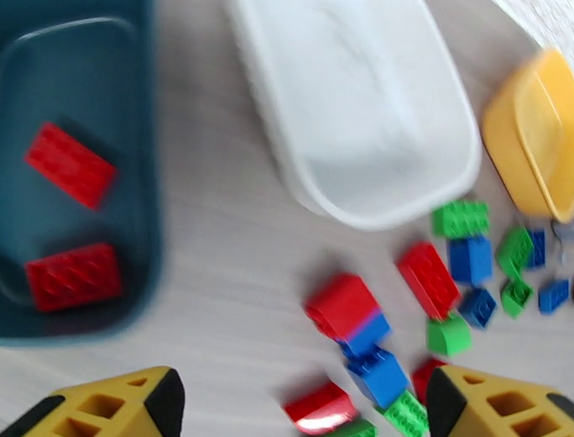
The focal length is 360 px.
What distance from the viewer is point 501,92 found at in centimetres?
34.4

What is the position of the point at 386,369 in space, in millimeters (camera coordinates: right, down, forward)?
(78, 118, 252)

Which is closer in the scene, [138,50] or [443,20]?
[138,50]

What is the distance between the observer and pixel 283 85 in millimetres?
270

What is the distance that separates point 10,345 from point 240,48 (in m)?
0.269

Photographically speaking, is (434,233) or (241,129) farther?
(434,233)

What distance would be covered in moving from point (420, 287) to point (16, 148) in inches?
13.60

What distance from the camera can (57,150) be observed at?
0.196m

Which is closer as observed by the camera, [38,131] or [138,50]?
[38,131]

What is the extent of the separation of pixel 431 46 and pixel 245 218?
211 mm

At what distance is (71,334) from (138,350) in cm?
7.5

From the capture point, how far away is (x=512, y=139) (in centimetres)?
29.3

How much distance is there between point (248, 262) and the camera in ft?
0.835

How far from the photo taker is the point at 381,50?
11.85 inches

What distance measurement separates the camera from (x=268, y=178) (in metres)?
0.264

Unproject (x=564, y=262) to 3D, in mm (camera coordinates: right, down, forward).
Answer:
(435, 67, 415)

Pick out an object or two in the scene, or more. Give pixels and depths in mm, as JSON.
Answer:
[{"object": "dark teal tray", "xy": [149, 144], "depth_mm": 181}]

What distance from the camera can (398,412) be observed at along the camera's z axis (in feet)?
0.882
